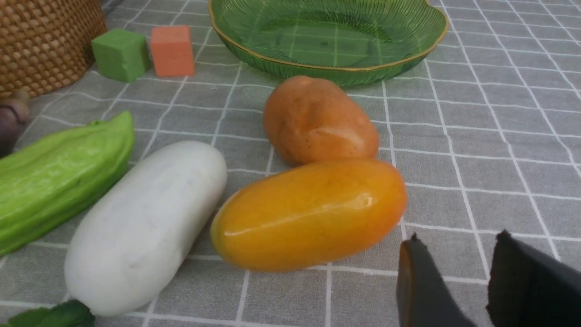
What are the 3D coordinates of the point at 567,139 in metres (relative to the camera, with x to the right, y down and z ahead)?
(0.229, -0.027, 0.354)

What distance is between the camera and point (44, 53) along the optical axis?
1.161 feet

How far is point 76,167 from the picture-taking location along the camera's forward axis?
0.814 feet

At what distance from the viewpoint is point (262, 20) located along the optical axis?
0.495 meters

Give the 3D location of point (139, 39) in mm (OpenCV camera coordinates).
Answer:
(-150, -124, 388)

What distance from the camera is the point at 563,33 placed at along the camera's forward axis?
0.503m

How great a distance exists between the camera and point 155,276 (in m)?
0.210

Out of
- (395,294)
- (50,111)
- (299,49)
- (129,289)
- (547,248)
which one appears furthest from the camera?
(299,49)

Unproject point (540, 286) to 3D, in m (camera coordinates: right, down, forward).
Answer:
(0.055, 0.026, 0.094)

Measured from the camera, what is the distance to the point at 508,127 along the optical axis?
0.363 meters

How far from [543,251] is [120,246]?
0.254 metres

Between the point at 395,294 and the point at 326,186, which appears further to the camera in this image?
the point at 395,294

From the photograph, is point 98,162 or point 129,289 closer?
point 129,289

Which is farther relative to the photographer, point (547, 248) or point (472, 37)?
point (472, 37)

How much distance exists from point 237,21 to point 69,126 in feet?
0.698

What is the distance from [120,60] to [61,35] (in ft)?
0.164

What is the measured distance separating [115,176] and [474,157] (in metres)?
0.270

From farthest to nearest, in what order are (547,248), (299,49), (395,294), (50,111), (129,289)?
(299,49), (50,111), (547,248), (395,294), (129,289)

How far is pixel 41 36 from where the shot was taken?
346 millimetres

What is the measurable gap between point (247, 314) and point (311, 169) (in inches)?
3.49

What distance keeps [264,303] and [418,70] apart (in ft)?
0.987

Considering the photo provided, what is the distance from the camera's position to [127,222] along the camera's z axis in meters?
0.210

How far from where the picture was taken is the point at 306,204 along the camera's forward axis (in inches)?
8.34
